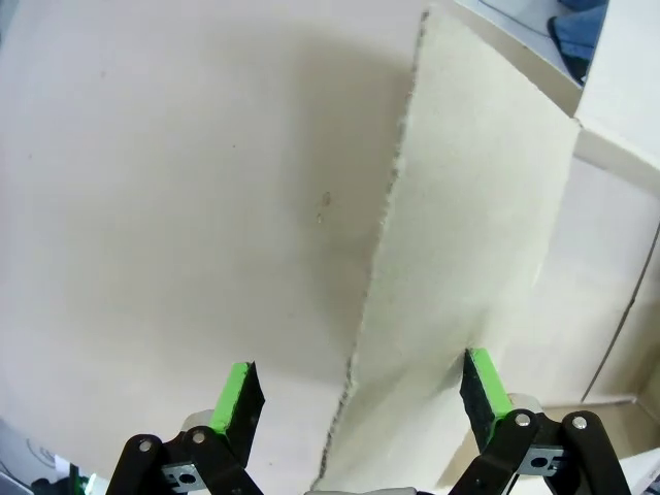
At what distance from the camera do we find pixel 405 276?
11.3 centimetres

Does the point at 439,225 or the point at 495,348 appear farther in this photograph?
the point at 495,348

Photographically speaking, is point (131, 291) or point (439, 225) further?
point (131, 291)

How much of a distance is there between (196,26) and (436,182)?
8.20 inches

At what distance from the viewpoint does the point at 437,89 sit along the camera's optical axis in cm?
9.5

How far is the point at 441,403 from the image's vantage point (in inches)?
5.81

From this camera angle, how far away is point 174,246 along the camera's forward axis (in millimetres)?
261

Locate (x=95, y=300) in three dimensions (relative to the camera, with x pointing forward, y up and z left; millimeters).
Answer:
(272, -40, 198)

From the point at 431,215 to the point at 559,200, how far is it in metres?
0.080

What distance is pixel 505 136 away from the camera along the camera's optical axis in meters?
0.114

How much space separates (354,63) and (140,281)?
0.225m

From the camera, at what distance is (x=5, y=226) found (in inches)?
9.68

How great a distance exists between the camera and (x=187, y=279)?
27.0 centimetres

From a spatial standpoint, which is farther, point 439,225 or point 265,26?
point 265,26

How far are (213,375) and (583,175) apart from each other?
354 millimetres

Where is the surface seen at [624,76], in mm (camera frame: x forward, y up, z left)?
(141, 96, -160)

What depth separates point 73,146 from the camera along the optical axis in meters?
0.231

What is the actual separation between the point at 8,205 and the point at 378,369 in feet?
1.091

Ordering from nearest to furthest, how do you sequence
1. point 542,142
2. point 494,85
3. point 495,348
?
point 494,85
point 542,142
point 495,348

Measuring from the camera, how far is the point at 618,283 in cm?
29.0

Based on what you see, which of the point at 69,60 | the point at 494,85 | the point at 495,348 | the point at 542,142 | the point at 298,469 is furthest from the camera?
the point at 298,469

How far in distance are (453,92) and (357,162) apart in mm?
152

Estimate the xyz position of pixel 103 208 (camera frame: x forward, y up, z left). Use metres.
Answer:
(0.248, 0.034, 0.172)
